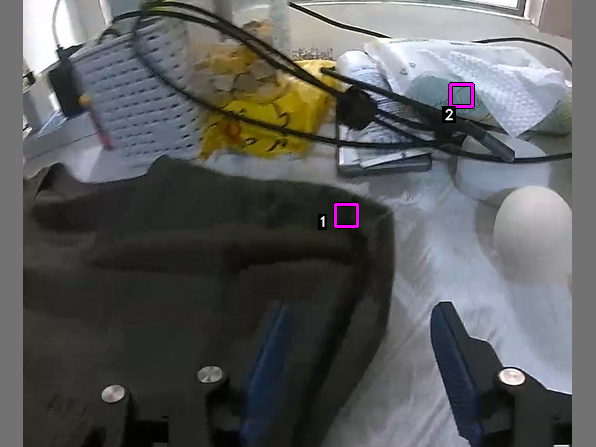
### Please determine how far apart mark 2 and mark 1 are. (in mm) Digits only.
97

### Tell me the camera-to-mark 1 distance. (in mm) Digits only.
166

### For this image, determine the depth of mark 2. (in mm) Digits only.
168

